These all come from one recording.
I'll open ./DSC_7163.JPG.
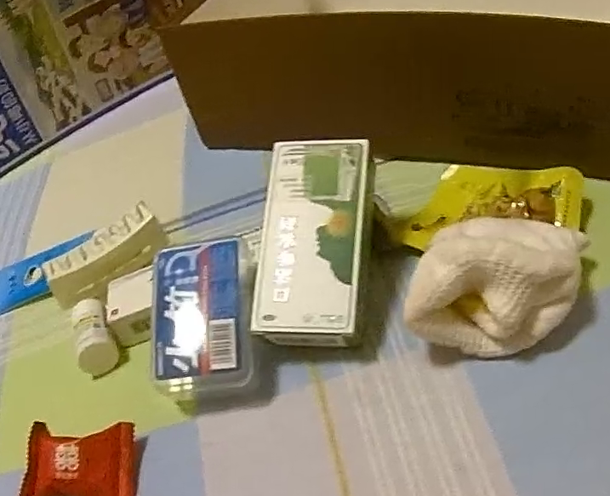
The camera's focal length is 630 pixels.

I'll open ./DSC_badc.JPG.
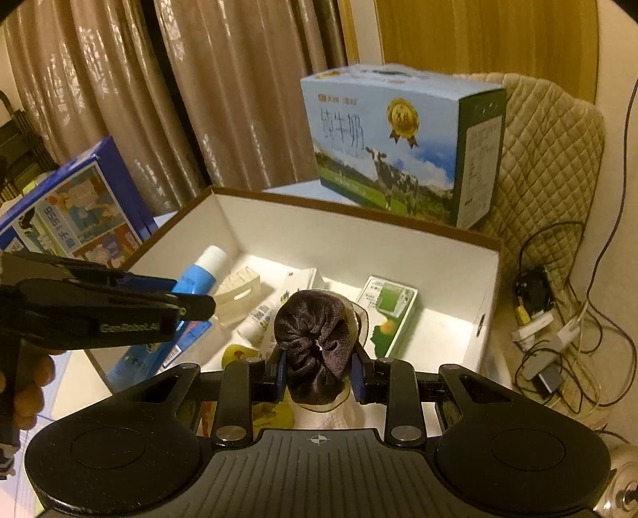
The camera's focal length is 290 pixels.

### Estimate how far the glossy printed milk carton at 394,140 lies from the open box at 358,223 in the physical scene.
roughly 13.3 cm

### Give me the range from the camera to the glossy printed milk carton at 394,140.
roughly 32.3 cm

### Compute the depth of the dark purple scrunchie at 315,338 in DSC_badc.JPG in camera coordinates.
roughly 12.4 cm

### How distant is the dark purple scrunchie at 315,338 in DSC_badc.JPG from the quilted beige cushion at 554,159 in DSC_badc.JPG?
roughly 61.7 cm

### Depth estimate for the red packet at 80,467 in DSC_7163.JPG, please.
roughly 31.4 cm

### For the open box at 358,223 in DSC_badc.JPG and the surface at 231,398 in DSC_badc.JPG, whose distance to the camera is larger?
the open box at 358,223 in DSC_badc.JPG

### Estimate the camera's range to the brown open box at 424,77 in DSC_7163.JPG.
roughly 40.4 cm

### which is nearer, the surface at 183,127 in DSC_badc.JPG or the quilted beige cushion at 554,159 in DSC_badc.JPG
the quilted beige cushion at 554,159 in DSC_badc.JPG

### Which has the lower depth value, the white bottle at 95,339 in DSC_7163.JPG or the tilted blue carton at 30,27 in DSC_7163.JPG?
the white bottle

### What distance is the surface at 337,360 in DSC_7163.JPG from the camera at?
roughly 34.7 cm

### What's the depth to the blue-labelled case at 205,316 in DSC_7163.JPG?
roughly 33.8 cm

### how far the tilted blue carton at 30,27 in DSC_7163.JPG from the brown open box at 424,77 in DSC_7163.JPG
roughly 38.5 cm

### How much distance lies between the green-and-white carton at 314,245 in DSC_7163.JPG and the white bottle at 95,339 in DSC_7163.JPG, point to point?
roughly 14.9 cm

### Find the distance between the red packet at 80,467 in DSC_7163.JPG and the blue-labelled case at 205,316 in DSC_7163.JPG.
roughly 10.7 cm

